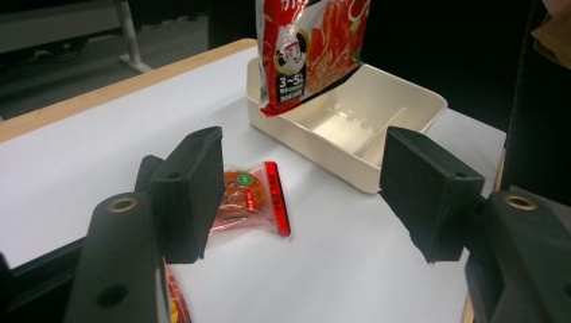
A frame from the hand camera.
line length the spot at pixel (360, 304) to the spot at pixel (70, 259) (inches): 9.7
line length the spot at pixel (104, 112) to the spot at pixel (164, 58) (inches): 67.5
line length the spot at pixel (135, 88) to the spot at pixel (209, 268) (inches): 14.5
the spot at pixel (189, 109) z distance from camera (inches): 17.3
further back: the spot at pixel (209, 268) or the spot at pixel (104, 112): spot at pixel (104, 112)
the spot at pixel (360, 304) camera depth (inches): 10.1
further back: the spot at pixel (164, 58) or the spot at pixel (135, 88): spot at pixel (164, 58)
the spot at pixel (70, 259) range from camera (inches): 2.5
